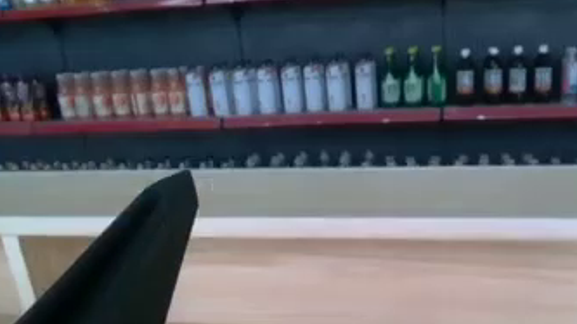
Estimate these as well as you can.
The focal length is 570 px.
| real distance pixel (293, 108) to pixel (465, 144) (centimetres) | 62.3 |
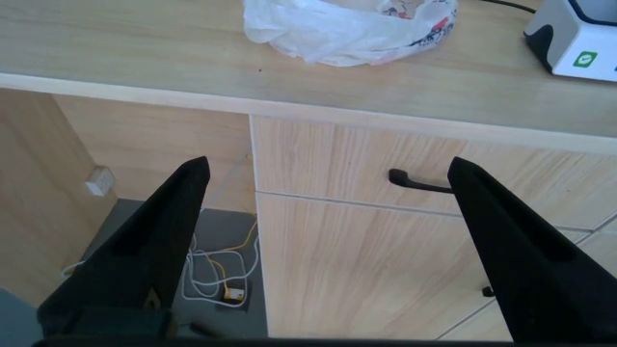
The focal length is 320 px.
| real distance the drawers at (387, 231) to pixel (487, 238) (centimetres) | 38.8 |
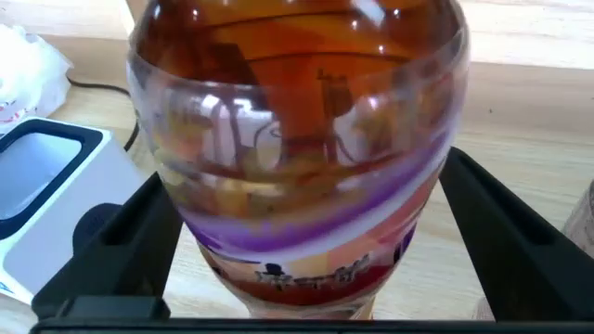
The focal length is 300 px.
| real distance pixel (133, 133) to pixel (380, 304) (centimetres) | 28.1 |
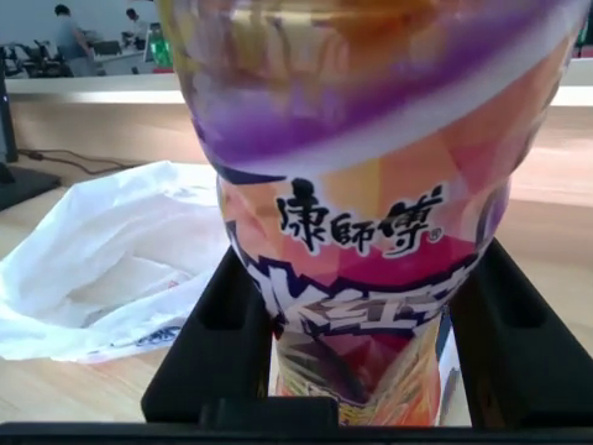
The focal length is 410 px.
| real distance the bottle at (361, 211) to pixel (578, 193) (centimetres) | 51.8 |
